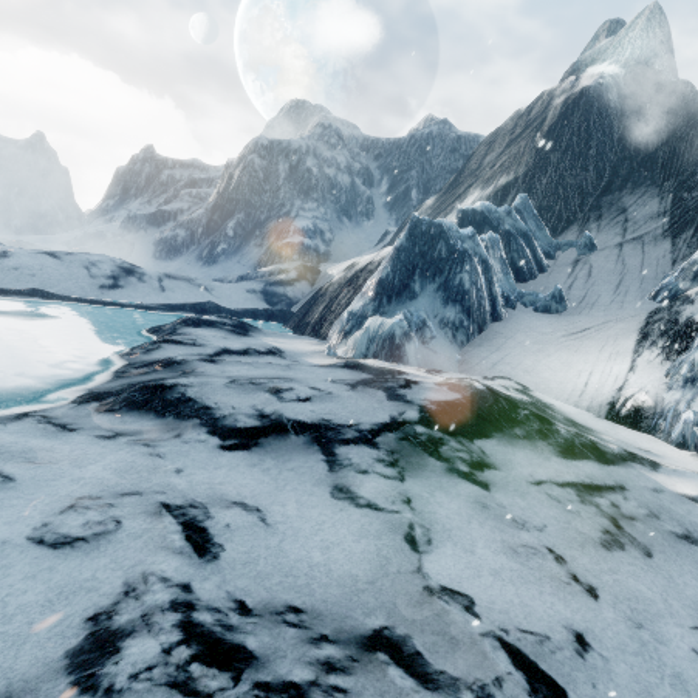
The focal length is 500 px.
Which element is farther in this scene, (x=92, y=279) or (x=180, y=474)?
(x=92, y=279)

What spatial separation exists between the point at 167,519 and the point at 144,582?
127cm

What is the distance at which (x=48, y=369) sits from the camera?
14.8m

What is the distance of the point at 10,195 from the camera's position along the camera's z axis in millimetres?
78026

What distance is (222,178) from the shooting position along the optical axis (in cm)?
6935

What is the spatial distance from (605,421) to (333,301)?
1579 cm

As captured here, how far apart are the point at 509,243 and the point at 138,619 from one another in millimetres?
30292

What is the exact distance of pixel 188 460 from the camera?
8001 millimetres

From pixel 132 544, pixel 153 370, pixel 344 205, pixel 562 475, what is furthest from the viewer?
pixel 344 205

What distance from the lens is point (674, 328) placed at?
19.0 meters

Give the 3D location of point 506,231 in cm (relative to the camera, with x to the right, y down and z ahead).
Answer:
(1005, -756, 3080)

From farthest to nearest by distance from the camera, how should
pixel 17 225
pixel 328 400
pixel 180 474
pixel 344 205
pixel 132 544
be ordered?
1. pixel 17 225
2. pixel 344 205
3. pixel 328 400
4. pixel 180 474
5. pixel 132 544

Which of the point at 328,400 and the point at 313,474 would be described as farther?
the point at 328,400

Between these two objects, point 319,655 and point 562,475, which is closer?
point 319,655

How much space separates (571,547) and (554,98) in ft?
153

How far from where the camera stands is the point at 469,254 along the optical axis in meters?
24.7

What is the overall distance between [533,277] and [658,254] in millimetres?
7401

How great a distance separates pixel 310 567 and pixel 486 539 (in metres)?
2.57

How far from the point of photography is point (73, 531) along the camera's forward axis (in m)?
5.43

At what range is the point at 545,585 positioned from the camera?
5946 millimetres

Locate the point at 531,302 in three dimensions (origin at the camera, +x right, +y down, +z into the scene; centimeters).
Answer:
(995, -261, 2667)

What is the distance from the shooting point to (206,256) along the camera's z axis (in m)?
63.1

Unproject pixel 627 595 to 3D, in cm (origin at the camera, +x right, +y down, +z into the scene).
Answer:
(333, 291, 614)
